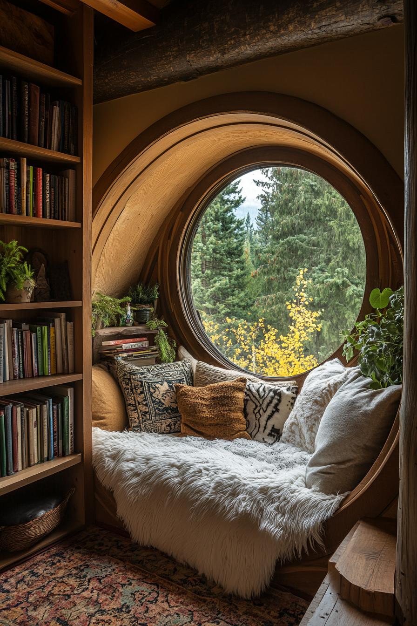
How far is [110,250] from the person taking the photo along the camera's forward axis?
3.16m

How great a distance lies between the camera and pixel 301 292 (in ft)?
10.1

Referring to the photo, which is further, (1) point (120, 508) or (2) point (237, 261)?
(2) point (237, 261)

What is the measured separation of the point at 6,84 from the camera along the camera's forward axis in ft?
6.93

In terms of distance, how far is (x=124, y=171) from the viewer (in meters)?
2.82

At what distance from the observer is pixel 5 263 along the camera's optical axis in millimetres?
2156

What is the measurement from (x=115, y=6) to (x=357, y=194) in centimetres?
157

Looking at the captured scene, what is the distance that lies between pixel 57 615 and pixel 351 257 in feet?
7.68

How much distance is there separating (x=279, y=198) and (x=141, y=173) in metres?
0.93

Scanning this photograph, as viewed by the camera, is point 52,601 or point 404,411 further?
point 52,601

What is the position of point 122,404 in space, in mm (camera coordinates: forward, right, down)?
(2887, -545, 580)

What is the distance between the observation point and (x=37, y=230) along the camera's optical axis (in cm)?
250

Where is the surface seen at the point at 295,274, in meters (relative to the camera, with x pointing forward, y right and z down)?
(3.10, 0.59, -0.26)

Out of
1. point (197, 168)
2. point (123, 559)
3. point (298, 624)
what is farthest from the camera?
point (197, 168)

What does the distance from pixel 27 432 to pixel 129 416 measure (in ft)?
2.37

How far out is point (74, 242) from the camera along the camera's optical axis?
96.2 inches

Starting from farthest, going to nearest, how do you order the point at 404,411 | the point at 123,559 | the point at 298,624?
the point at 123,559 → the point at 298,624 → the point at 404,411

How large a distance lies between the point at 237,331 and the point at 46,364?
4.71 ft

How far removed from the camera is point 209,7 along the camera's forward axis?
2133mm

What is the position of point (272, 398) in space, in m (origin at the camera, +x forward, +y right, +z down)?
(2.64, 0.37, 0.50)

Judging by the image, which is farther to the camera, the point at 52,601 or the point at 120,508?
the point at 120,508

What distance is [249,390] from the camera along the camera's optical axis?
8.93 feet

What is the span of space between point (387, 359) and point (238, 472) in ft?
2.79
